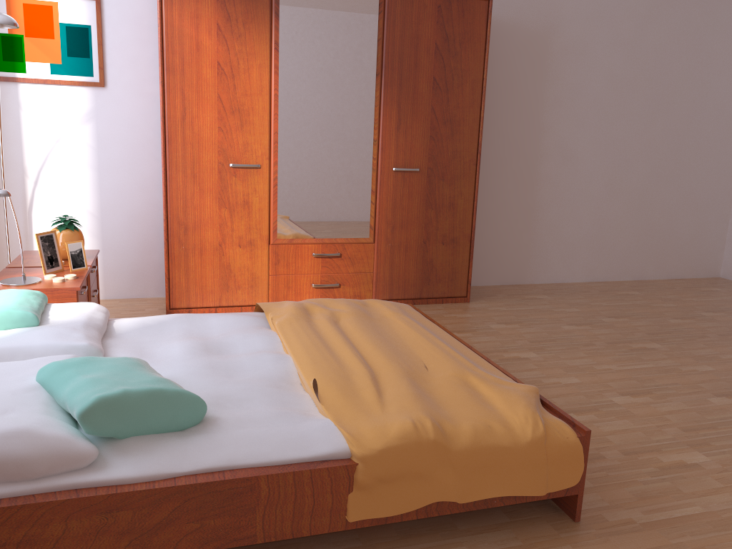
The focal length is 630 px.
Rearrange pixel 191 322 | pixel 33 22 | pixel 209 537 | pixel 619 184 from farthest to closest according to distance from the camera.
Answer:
pixel 619 184 → pixel 33 22 → pixel 191 322 → pixel 209 537

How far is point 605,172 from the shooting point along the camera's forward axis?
506 cm

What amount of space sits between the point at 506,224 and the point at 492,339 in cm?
153

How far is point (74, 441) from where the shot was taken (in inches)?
59.0

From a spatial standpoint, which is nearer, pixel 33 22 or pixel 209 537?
pixel 209 537

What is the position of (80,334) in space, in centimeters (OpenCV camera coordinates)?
(-98, 21, 219)

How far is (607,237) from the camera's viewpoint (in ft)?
17.1

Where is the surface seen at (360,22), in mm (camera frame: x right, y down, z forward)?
(-32, -1500, 3775)

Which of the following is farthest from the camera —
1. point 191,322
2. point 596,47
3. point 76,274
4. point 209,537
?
point 596,47

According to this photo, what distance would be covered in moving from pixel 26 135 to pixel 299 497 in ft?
10.5

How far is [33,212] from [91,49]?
3.44 feet

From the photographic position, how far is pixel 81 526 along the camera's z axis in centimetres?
144

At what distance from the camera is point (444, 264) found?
429cm

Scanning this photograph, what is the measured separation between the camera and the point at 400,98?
3.95m

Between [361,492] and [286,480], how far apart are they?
0.67 feet

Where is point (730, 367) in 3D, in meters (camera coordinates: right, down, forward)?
(1.90, 0.48, 3.31)

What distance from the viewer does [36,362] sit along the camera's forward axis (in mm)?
1950

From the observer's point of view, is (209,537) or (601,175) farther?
(601,175)

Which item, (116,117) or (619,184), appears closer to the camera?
(116,117)

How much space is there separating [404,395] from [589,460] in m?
0.83

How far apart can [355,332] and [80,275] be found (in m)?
1.34

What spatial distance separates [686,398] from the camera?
2866mm

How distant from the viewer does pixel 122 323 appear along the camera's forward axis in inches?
100
